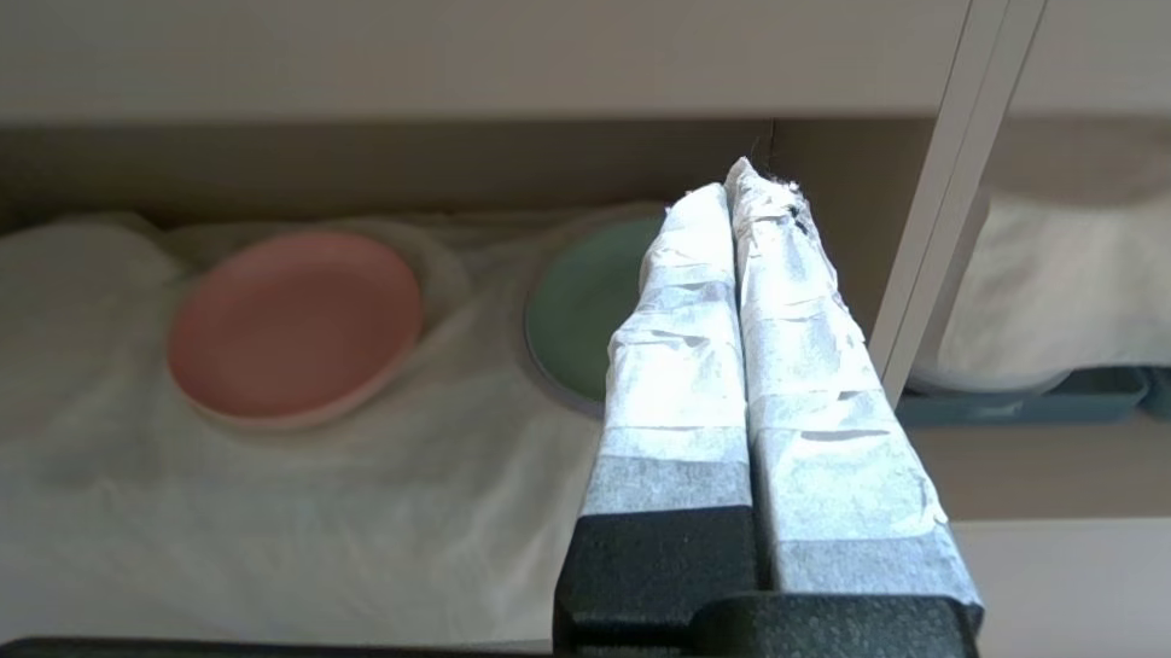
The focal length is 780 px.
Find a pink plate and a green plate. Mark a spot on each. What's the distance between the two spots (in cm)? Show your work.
Pink plate: at (296, 329), depth ≈ 63.9 cm
Green plate: at (581, 307), depth ≈ 64.2 cm
Offset across the image ≈ 23.7 cm
Depth offset = 64.2 - 63.9 = 0.3 cm
Total distance = sqrt(offset across the image^2 + depth offset^2) = sqrt(23.7^2 + 0.3^2) = 23.7 cm
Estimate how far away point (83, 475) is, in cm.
57.0
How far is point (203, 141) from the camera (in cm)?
72.9
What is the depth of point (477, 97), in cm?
31.0
